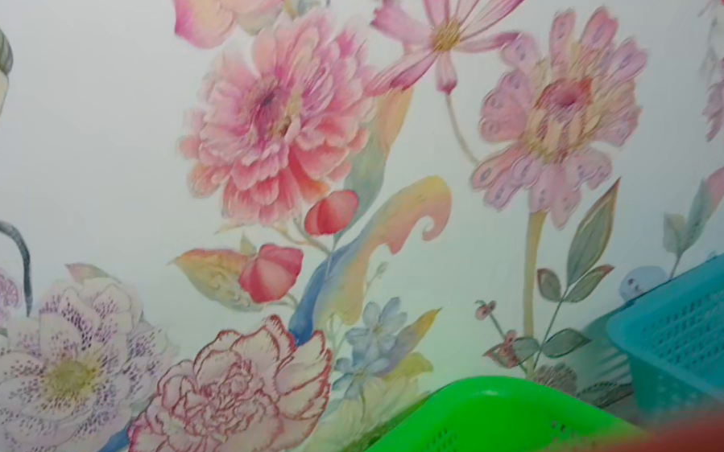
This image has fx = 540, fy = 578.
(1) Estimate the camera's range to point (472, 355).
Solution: approx. 47.3 cm
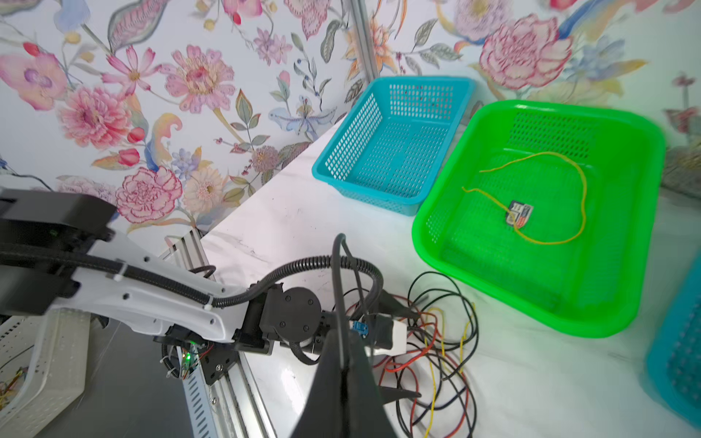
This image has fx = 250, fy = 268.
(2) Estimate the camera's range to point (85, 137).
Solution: approx. 50.5 cm
